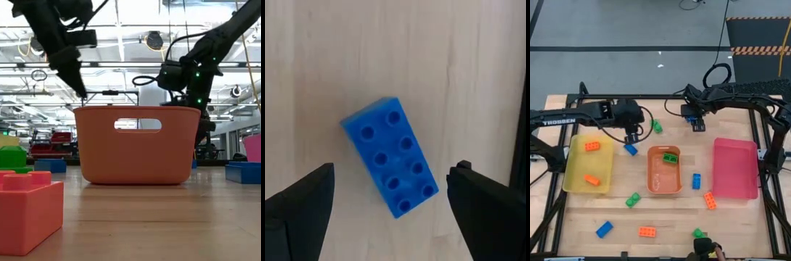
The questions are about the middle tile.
Input: Could you work out the full three-part move from my fingertips to the blue studded plastic brick at pixel <391, 155>, in inches? Format: JSON Use signs: + is right and up and forward.
Output: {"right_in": 0.1, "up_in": 0.1, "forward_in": 0.5}
